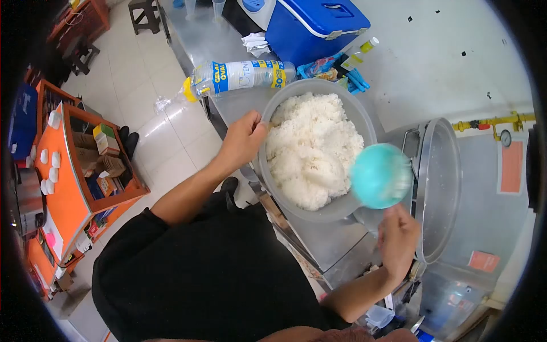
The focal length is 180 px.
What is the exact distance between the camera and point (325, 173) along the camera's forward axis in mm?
355

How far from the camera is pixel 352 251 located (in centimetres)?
73.1

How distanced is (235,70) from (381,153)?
0.45 m

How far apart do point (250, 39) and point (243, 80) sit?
0.739 ft

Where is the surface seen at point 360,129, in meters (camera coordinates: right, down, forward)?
(0.253, -0.117, 0.470)

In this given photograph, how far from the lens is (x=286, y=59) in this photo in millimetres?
553

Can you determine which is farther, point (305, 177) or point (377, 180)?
point (305, 177)

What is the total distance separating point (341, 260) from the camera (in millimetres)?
688

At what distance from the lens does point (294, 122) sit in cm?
40.6

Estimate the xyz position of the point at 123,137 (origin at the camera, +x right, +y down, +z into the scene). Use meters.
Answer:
(-1.329, -0.280, 1.064)

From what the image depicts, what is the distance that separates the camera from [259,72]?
48.8 cm

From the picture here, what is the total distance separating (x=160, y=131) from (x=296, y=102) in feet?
4.13

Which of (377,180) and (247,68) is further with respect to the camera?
(247,68)

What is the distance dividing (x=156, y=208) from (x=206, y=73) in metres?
0.40

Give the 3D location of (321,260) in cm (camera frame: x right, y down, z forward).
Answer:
(19.3, 38.4, 64.7)

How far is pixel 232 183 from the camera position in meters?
1.22

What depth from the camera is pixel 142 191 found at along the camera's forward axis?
1072 mm

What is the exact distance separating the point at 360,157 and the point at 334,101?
22.4cm

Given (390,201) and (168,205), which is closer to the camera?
(390,201)

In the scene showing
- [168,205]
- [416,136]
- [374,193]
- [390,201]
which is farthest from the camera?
[416,136]

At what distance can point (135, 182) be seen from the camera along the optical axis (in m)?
1.01

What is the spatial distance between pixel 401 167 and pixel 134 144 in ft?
5.49

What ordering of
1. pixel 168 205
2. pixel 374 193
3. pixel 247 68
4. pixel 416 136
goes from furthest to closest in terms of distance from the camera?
pixel 247 68
pixel 416 136
pixel 168 205
pixel 374 193
